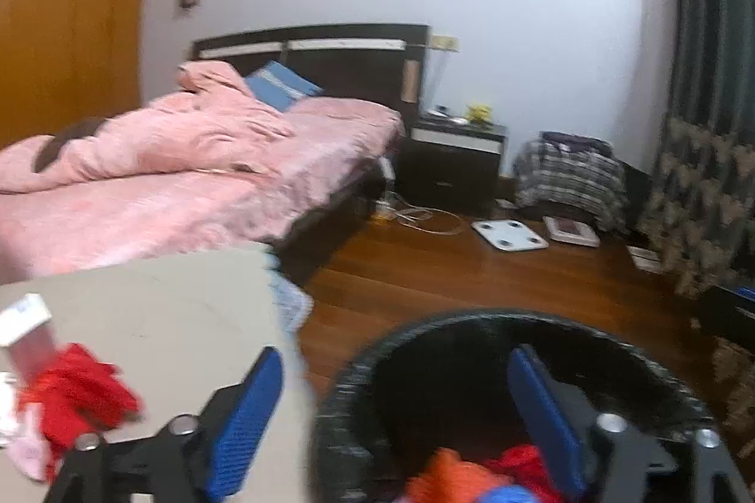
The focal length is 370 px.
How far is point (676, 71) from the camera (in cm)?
131.3
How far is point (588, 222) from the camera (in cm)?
188.7
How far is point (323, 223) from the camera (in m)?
1.314
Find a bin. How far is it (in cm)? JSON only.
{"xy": [427, 388], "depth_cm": 34.9}
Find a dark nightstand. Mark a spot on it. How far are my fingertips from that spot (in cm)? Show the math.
Where the fingertips would meet: pixel (395, 348), depth ~ 13.1 cm
Dark nightstand: pixel (447, 167), depth ~ 187.2 cm
Forward = object depth - fingertip depth = 187.2 - 13.1 = 174.1 cm
Right of the fingertips ~ 27.0 cm
Down from the fingertips ~ -48.0 cm
Total distance = sqrt(forward**2 + right**2 + down**2) = sqrt(174.1**2 + 27.0**2 + (-48.0)**2) = 182.6 cm
